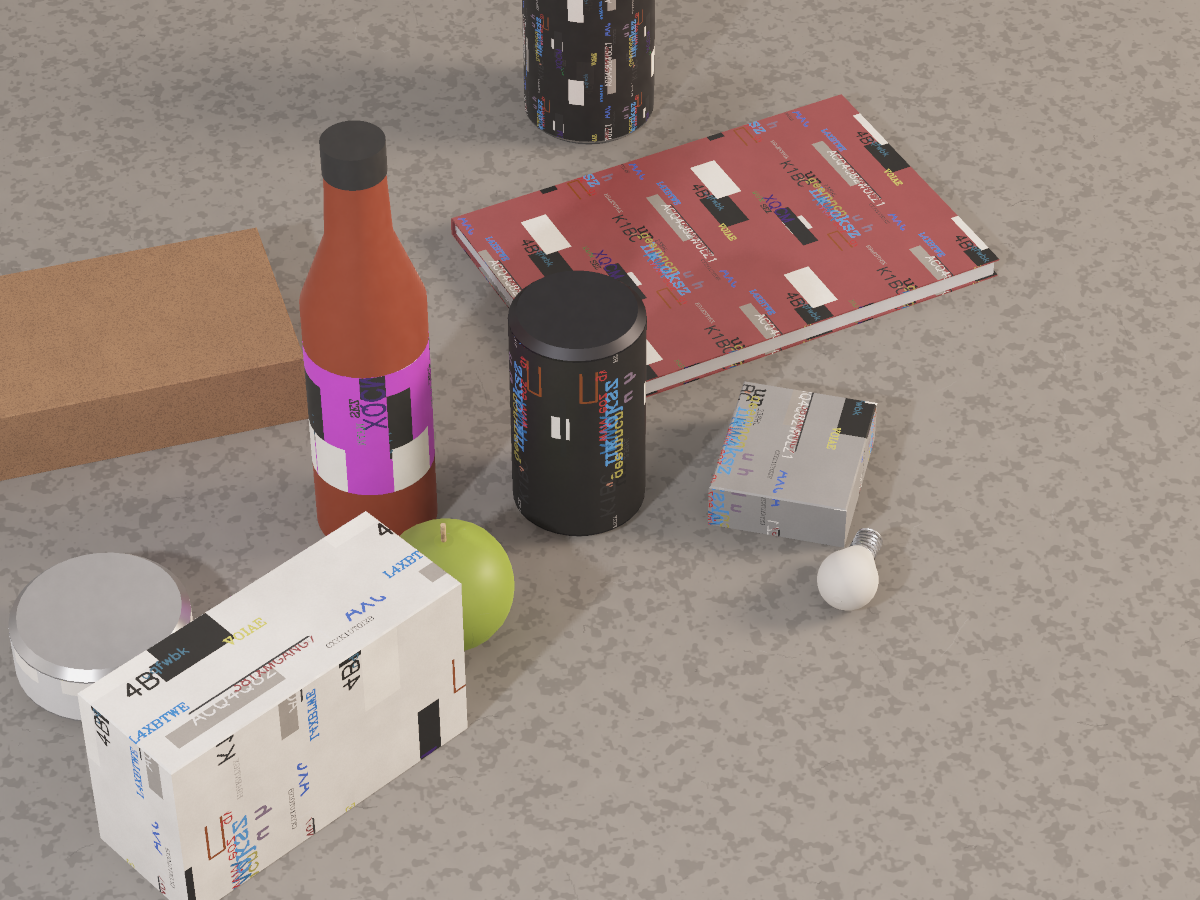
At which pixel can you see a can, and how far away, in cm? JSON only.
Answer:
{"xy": [578, 402], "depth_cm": 154.8}

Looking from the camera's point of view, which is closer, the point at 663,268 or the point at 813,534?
the point at 813,534

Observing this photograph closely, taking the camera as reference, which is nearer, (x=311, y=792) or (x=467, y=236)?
(x=311, y=792)

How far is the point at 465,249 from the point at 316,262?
27.3cm

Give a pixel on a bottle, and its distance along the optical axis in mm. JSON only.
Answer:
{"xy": [366, 348], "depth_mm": 1515}

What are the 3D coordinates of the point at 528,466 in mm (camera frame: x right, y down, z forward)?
(-35, 8, 1591)

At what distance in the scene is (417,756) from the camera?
1500 mm

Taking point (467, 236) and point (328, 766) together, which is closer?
point (328, 766)

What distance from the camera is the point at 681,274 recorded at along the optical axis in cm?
174.4

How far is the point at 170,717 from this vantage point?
139.4cm

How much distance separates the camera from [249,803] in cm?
142.3

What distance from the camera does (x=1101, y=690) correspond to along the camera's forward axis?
153.6 centimetres

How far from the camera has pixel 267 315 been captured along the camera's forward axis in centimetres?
167.3

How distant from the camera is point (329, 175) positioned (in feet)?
4.823

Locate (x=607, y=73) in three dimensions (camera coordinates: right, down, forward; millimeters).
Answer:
(4, -209, 1811)

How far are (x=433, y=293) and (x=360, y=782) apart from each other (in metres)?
0.361

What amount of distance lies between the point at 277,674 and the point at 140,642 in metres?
0.124

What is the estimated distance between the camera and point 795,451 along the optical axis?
162.0 centimetres

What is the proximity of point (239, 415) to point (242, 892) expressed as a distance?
30.3 centimetres
